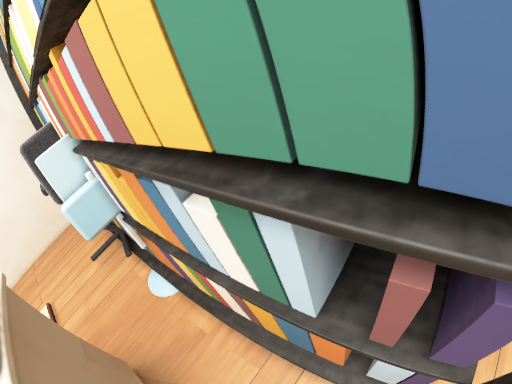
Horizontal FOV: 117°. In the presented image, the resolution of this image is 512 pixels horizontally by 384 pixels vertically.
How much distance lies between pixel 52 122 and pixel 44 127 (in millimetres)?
71

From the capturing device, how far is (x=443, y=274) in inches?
16.84

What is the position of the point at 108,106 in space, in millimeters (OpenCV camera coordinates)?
(-243, -141, 347)

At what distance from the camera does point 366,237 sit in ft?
0.577

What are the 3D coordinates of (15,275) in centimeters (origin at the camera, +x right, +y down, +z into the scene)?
(-234.5, 81.4, 154.4)

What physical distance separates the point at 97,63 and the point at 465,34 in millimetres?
403

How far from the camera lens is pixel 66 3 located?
0.245 metres

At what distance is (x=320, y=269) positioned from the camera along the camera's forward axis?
0.377 meters

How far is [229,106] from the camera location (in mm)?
199

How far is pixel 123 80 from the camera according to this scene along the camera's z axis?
26.8cm

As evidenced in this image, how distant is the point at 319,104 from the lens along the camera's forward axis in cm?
15.0

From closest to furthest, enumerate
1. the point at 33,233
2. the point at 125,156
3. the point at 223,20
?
the point at 223,20 → the point at 125,156 → the point at 33,233

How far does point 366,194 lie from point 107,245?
1699 mm

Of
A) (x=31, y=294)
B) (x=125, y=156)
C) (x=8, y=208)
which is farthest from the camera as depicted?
(x=8, y=208)

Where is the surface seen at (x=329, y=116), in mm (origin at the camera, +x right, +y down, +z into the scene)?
(47, -49, 152)

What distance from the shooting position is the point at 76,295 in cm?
126.7

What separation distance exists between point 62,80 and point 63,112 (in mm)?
227

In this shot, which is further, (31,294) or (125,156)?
(31,294)

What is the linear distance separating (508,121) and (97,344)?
5.089ft

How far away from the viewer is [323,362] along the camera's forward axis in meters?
0.689

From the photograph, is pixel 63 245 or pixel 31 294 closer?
pixel 31 294

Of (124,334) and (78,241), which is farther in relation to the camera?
(78,241)

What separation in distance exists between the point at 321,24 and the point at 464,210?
6.89 inches
